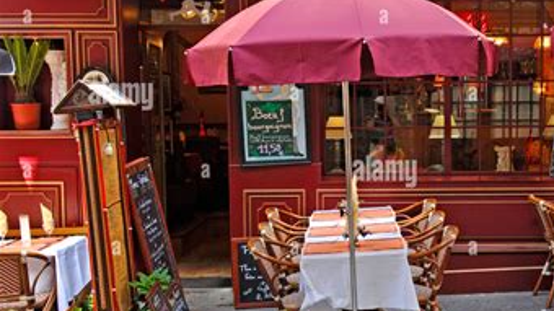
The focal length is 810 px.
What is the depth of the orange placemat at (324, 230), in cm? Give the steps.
Edge pixels: (307, 232), (346, 230)
True span: about 33.8 cm
Span in the image = sqrt((346 - 307)^2 + (232 - 230)^2) = 39 px
Depth = focal length * true span / span in the image = 810 * 33.8 / 39 = 702.0 cm
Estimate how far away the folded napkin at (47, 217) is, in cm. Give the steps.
Edge pixels: (44, 204), (48, 234)
True span: about 28.3 cm
Span in the image = sqrt((48 - 44)^2 + (234 - 204)^2) = 30 px
Depth = focal length * true span / span in the image = 810 * 28.3 / 30 = 764.1 cm
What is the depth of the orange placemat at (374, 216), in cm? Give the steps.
Edge pixels: (358, 216), (395, 214)
True span: about 35.9 cm
Span in the image = sqrt((395 - 358)^2 + (216 - 214)^2) = 37 px
Depth = focal length * true span / span in the image = 810 * 35.9 / 37 = 785.9 cm
